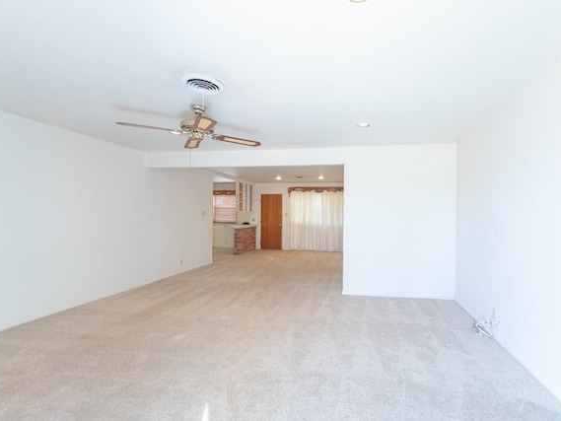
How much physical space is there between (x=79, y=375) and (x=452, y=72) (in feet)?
11.9

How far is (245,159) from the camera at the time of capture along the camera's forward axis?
516 centimetres

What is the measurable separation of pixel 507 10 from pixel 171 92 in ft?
7.79

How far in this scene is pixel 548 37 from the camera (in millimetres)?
1809

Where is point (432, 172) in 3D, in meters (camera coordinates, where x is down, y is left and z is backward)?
(-0.57, -2.28, -4.62)

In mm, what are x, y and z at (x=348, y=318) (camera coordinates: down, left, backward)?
(1293, -813, -3696)

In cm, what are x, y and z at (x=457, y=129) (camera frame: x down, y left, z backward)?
(-100, -219, -379)

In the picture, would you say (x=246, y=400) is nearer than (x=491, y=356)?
Yes

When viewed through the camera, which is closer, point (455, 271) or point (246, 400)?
point (246, 400)

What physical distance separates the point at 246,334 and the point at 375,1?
2.99 meters

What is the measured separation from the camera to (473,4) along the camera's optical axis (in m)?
1.52

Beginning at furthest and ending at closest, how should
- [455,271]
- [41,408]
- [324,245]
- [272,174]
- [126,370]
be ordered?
[324,245], [272,174], [455,271], [126,370], [41,408]

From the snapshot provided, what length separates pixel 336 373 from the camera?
8.09ft

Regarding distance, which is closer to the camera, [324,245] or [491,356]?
[491,356]

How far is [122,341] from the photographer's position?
3.07 meters

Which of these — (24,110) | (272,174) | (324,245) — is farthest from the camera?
(324,245)

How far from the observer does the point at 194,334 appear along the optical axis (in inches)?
127

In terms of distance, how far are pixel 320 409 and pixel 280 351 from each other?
867 millimetres

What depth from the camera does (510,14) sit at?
159 centimetres

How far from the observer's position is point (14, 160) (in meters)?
3.50

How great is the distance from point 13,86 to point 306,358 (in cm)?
339

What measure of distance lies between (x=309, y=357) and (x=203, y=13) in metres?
2.65

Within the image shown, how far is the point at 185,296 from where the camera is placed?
184 inches
